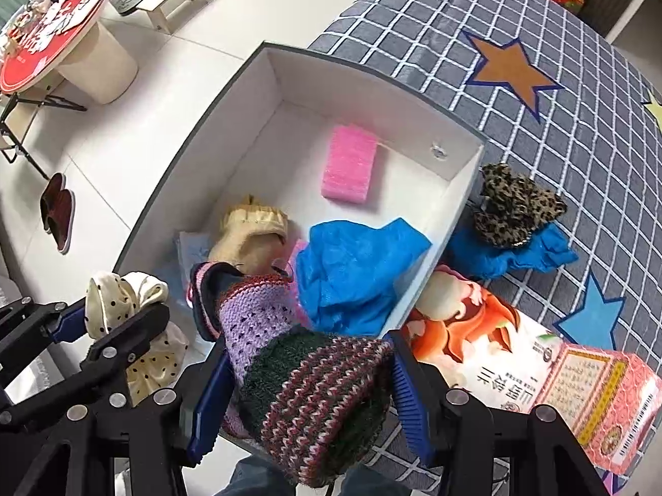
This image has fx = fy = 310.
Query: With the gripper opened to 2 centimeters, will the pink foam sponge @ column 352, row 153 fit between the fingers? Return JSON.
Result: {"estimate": false}
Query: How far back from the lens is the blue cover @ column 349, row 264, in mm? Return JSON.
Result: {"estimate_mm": 230}
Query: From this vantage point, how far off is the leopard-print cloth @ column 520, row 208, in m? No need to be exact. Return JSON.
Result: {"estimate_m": 0.24}
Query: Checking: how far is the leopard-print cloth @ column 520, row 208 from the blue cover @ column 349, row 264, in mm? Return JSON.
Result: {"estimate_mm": 169}
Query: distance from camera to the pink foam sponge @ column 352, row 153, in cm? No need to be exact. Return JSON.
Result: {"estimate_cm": 28}
